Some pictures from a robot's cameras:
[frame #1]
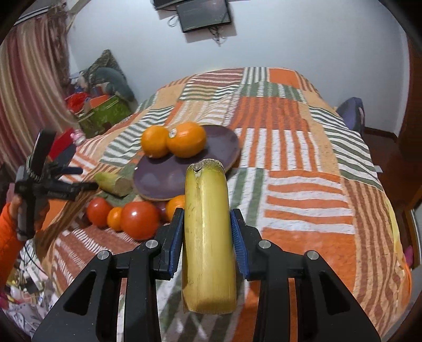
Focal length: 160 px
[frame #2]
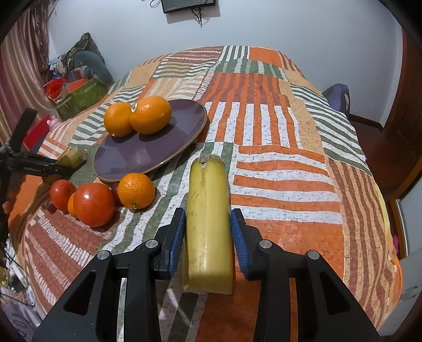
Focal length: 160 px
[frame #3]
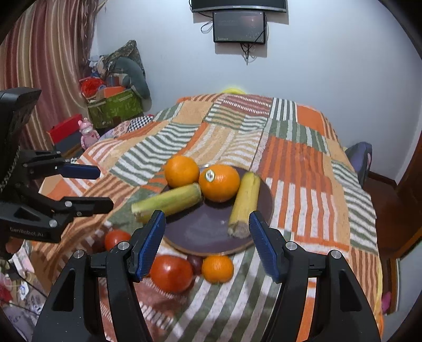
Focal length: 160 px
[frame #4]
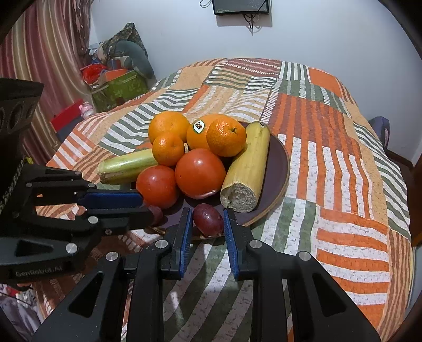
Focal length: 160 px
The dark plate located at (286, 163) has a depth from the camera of 0.159 metres.
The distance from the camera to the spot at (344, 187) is 0.141 metres.
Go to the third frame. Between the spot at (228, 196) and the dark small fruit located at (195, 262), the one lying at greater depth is the spot at (228, 196).
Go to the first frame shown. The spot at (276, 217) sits 0.160 metres from the camera.
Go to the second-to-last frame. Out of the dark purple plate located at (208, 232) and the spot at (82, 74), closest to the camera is the dark purple plate located at (208, 232).
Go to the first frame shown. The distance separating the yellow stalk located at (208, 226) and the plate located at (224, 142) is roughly 0.197 metres.
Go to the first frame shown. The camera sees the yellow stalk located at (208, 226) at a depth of 0.097 metres.
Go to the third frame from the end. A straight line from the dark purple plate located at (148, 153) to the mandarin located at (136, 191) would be 0.090 metres long.
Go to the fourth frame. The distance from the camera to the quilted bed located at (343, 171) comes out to 0.154 metres.
